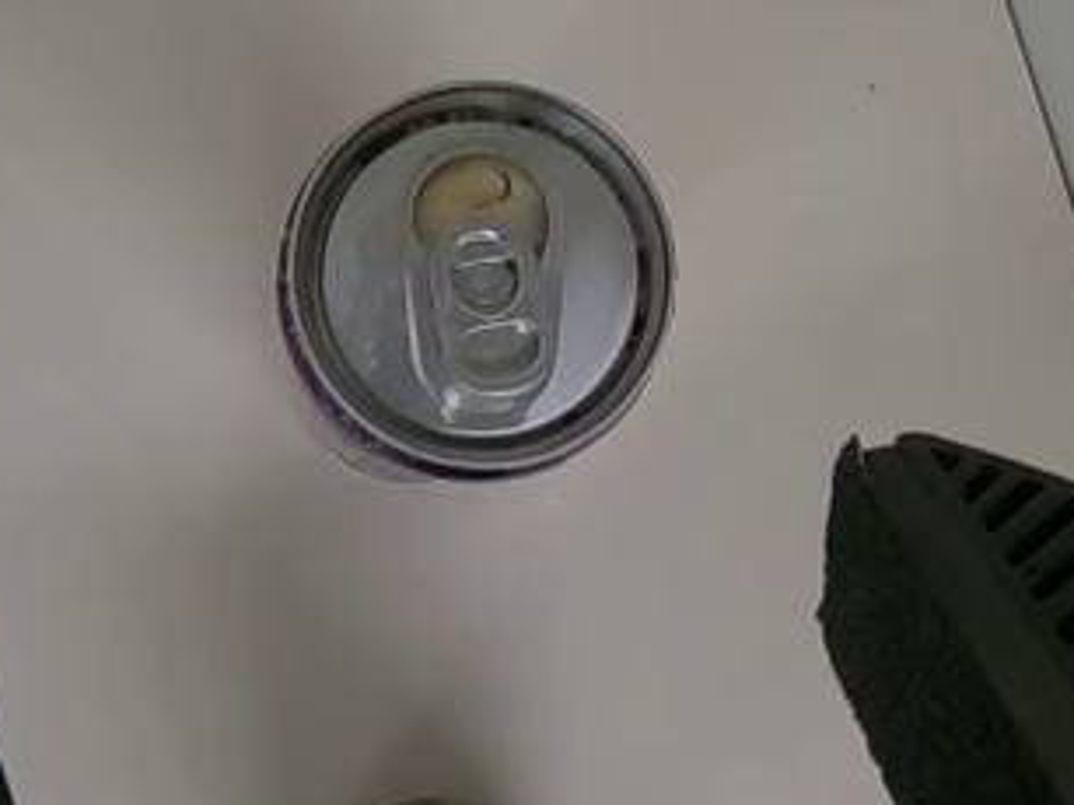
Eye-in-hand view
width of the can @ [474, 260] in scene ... 5.6 centimetres
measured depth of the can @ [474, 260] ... 19.2 centimetres
